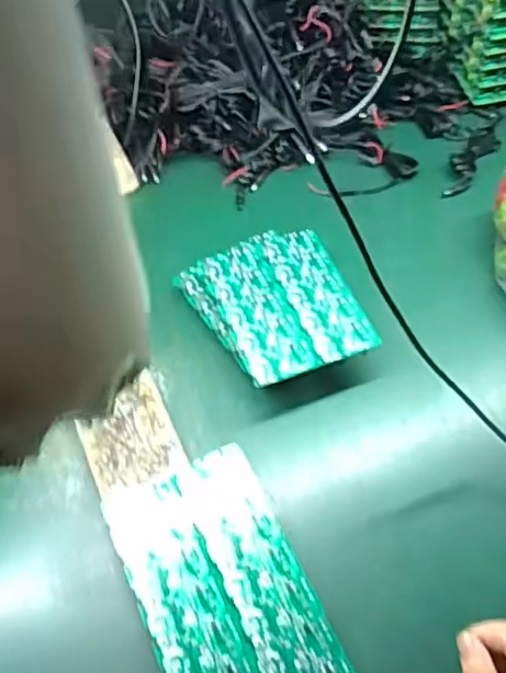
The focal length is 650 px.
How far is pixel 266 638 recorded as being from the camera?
1.557ft

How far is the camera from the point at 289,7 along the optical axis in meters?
0.861

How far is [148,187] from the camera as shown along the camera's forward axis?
82.4 cm

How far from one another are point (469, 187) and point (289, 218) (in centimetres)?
22.2

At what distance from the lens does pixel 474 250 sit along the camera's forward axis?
2.354 feet

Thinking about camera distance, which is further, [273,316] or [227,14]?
[227,14]

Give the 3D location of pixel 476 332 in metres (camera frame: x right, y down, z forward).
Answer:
(0.228, -0.003, 0.657)

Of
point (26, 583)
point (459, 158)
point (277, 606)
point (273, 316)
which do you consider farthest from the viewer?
point (459, 158)

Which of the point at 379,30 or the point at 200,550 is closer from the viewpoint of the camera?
the point at 200,550

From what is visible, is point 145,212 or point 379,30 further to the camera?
point 379,30

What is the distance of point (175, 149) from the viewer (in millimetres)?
839

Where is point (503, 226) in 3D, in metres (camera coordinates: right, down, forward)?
(0.258, -0.112, 0.675)

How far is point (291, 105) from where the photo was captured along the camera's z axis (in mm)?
833

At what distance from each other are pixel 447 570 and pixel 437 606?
3.3cm

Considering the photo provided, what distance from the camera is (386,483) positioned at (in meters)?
0.575

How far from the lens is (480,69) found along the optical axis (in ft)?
2.822

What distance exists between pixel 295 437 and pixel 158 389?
0.140m

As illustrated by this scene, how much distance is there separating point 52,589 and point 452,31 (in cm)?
83.7

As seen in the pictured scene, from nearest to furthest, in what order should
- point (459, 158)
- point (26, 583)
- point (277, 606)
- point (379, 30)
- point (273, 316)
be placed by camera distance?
point (277, 606) → point (26, 583) → point (273, 316) → point (459, 158) → point (379, 30)

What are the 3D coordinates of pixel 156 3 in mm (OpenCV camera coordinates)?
(-113, -394, 826)

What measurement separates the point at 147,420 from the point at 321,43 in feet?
1.727

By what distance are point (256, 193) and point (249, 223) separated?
4.1 cm

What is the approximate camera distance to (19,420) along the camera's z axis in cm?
21.5
